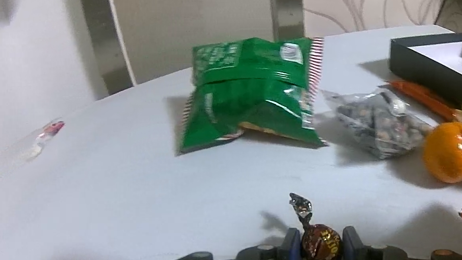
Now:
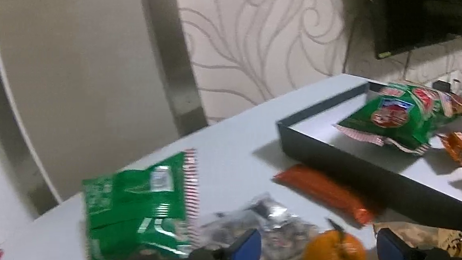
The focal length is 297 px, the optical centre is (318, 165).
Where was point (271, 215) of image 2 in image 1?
[394, 105]
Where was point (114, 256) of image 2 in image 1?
[226, 112]
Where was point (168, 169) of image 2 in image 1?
[298, 46]
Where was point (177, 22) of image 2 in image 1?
out of view
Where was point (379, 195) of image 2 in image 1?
out of view
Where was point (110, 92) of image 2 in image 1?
out of view
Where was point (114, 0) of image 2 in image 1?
out of view
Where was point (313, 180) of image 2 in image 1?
[423, 92]
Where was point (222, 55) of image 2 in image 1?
out of view
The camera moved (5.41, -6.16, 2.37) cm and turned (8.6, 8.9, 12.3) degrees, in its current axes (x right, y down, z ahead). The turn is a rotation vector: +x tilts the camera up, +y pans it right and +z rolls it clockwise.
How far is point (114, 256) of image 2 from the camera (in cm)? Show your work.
Same point in image 1: (226, 112)
Lens distortion: too large to triangulate
Depth by eye ≈ 18.7 cm
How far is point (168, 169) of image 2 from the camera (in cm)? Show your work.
Same point in image 1: (298, 46)
Lens distortion: too large to triangulate
Depth by eye ≈ 23.6 cm
